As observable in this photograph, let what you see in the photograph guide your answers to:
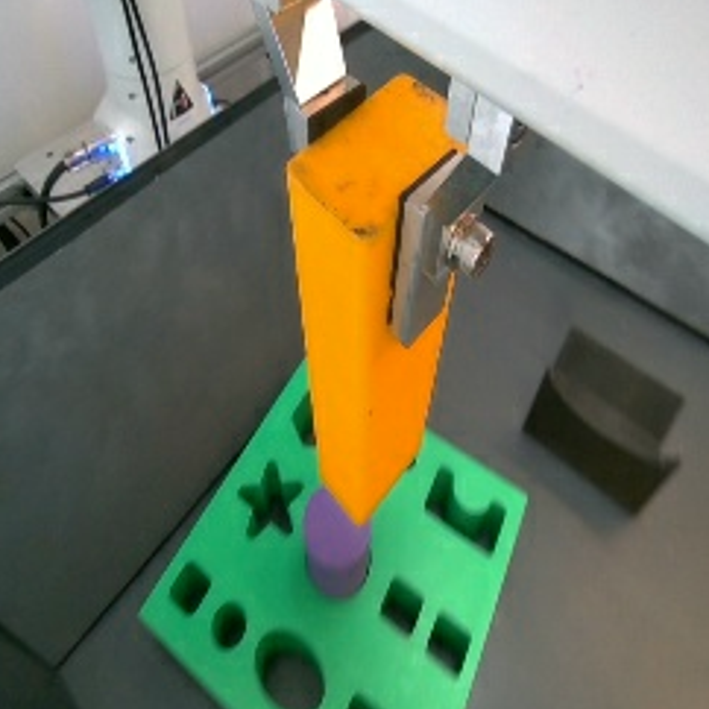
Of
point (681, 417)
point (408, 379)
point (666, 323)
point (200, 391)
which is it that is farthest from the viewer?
point (666, 323)

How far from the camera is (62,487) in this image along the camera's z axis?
366mm

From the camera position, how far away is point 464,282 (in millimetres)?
597

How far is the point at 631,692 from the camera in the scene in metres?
0.368

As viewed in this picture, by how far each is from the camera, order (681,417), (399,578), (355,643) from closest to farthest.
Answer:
(355,643) < (399,578) < (681,417)

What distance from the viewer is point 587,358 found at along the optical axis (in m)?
0.506

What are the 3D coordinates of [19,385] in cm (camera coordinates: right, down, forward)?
(-26.3, 1.8, 34.8)

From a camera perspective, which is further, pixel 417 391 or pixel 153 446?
pixel 153 446

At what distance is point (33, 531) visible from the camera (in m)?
0.352

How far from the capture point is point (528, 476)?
46.2cm

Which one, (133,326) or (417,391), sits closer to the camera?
(417,391)

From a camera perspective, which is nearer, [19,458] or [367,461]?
[367,461]

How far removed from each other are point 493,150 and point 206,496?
40.7 centimetres

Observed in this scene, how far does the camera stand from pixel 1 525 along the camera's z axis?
1.113ft

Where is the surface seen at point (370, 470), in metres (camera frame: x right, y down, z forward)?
(0.007, 0.038, 0.203)

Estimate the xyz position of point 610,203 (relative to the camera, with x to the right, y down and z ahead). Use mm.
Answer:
(328, -145, 594)

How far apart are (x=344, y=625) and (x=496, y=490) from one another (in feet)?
0.513

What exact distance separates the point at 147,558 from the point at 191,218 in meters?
0.241

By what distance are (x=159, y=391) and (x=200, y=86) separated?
14.64 inches

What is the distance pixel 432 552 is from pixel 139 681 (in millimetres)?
250

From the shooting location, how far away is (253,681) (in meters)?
0.319

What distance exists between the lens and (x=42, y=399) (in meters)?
0.359

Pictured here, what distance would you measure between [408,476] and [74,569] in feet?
0.941
